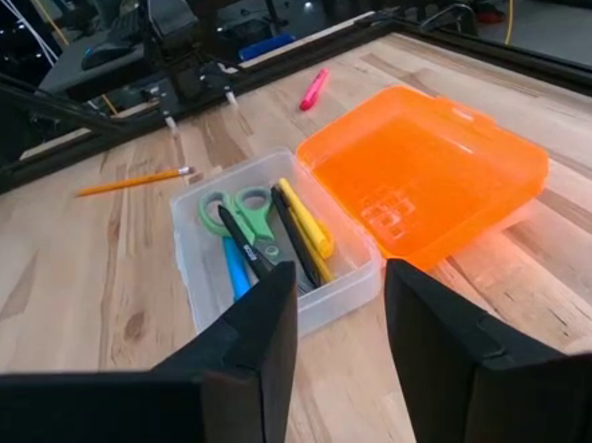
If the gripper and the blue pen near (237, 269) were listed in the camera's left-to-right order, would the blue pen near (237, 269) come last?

No.

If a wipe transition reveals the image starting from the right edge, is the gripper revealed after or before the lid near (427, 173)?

After.

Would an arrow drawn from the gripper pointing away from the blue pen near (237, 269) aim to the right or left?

Right.

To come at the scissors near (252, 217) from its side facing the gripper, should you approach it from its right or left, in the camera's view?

Right.

